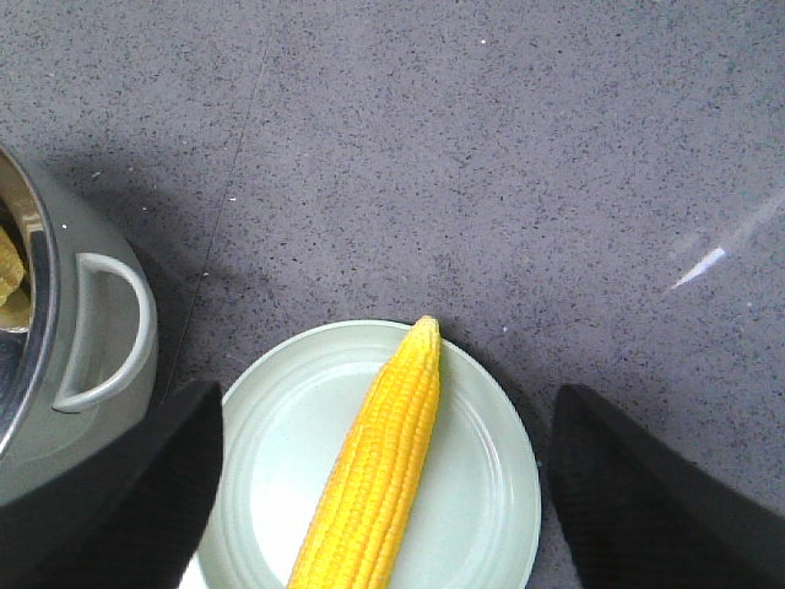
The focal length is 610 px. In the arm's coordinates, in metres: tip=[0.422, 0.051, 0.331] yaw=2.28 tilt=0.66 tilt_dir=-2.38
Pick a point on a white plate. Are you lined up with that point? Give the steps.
White plate: pixel (290, 410)
Where the gripper would land, going straight down: (398, 443)
Gap right in the image ≈ -0.067 m
Gap up in the image ≈ 0.020 m
Image right, in the arm's axes = (cos(yaw), sin(yaw)) = (cos(2.28), sin(2.28)) = (-0.651, 0.759)
Image up, in the arm's axes = (-sin(yaw), cos(yaw)) = (-0.759, -0.651)
Move = gap right × image right + gap up × image up = -0.067 × (-0.651, 0.759) + 0.020 × (-0.759, -0.651) = (0.028, -0.064) m
Target = tip + move = (0.422, 0.051) + (0.028, -0.064) = (0.450, -0.013) m
Distance to move = √(0.028² + (-0.064)²) = 0.070 m
Lined up (within 0.02 m)? 0.070 ≥ 0.02, so no
